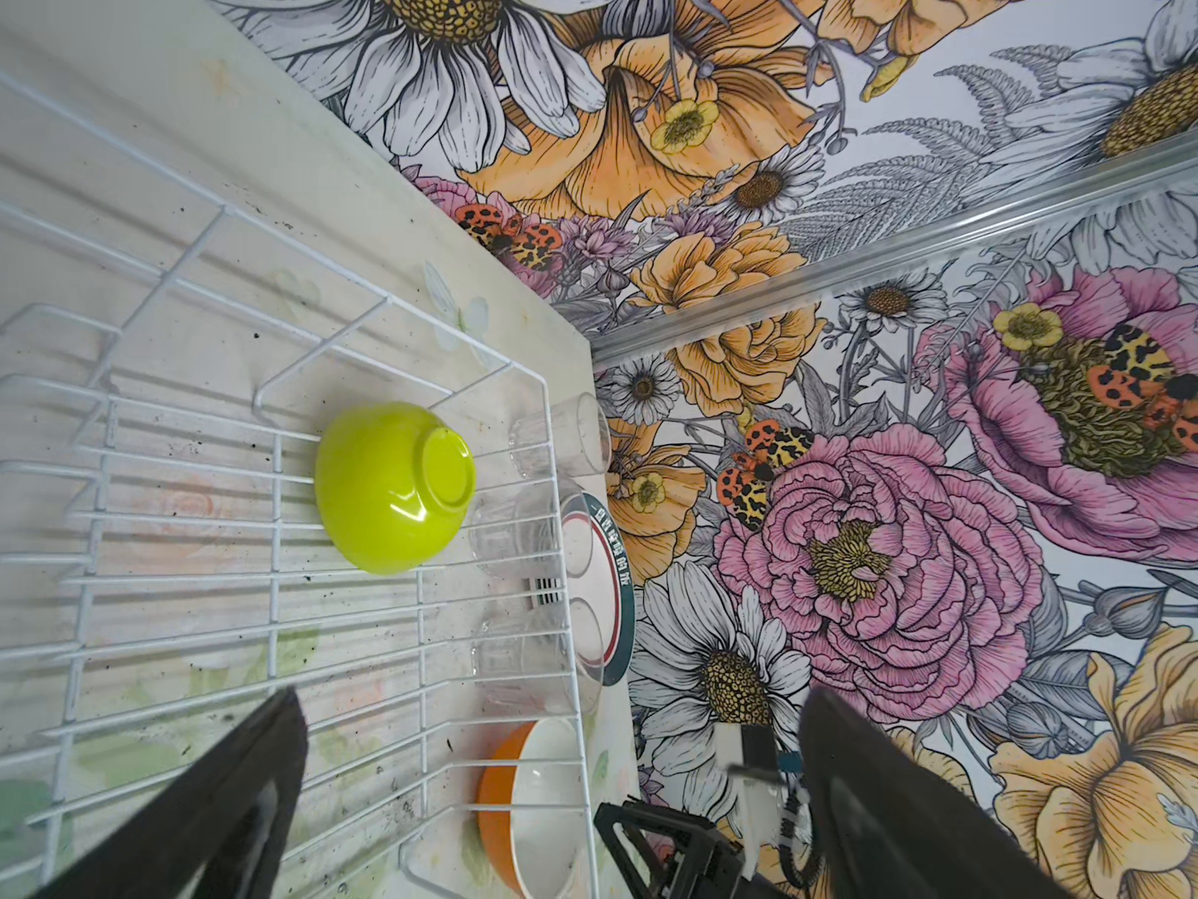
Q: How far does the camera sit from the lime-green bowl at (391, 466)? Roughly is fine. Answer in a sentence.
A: Looking through the camera, the lime-green bowl at (391, 466) is about 30 centimetres away.
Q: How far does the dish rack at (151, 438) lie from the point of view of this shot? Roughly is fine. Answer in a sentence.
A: The dish rack at (151, 438) has a depth from the camera of 26 centimetres.
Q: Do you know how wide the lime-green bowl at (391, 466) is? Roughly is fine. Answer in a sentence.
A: The width across the lime-green bowl at (391, 466) works out to 10 centimetres.
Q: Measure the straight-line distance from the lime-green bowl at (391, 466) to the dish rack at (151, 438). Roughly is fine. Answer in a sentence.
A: The straight-line distance between the lime-green bowl at (391, 466) and the dish rack at (151, 438) is 12 centimetres.
